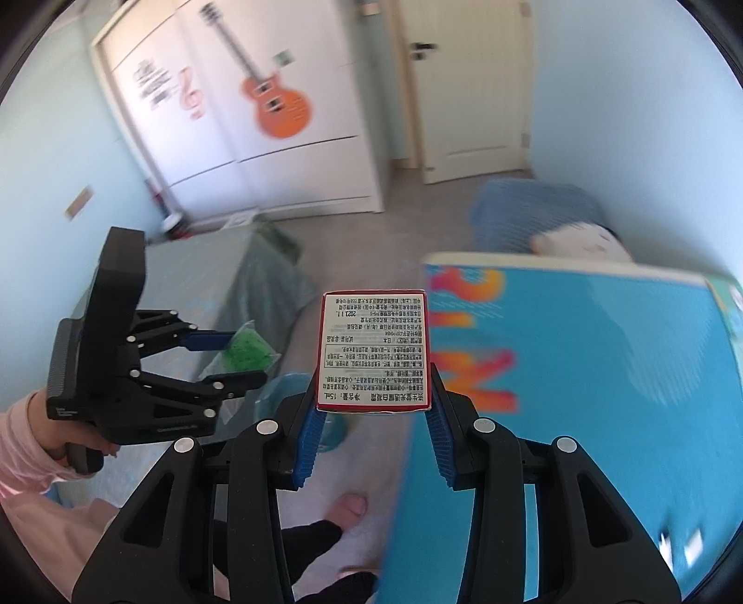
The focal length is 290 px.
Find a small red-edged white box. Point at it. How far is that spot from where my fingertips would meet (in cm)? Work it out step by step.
Where the fingertips would meet: at (377, 382), depth ~ 12.9 cm
Small red-edged white box: at (372, 351), depth ~ 9.9 cm
Forward = object depth - fingertip depth = 9.9 - 12.9 = -3.0 cm
Right of the fingertips ~ -0.2 cm
Down from the fingertips ~ -2.0 cm
Distance = sqrt(forward**2 + right**2 + down**2) = sqrt((-3.0)**2 + (-0.2)**2 + (-2.0)**2) = 3.6 cm
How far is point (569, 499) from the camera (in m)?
0.042
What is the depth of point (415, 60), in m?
1.116
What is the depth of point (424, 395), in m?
0.089
